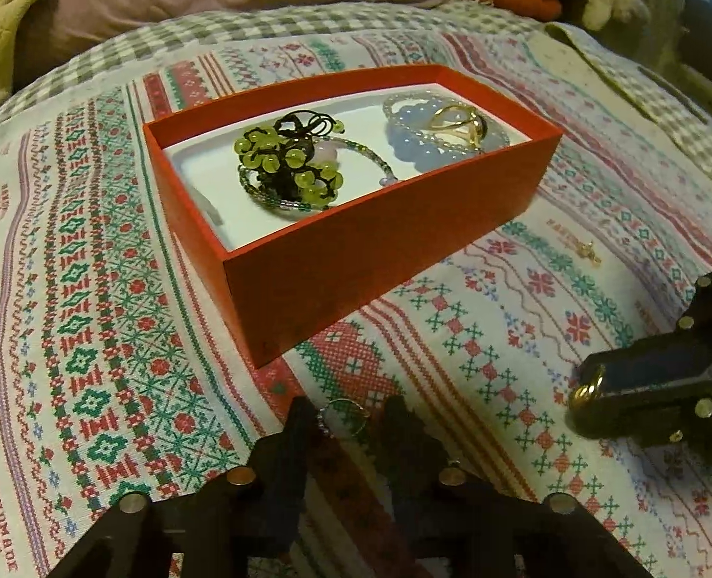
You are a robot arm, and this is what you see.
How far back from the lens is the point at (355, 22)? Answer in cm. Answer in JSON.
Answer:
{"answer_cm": 32.7}
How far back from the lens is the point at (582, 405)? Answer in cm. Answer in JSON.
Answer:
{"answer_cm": 9.7}
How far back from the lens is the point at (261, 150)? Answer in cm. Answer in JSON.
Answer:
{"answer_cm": 10.0}
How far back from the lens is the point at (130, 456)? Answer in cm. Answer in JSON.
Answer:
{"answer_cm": 8.3}
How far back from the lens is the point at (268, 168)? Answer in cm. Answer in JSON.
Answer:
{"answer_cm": 9.7}
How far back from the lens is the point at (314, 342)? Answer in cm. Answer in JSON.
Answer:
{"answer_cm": 11.8}
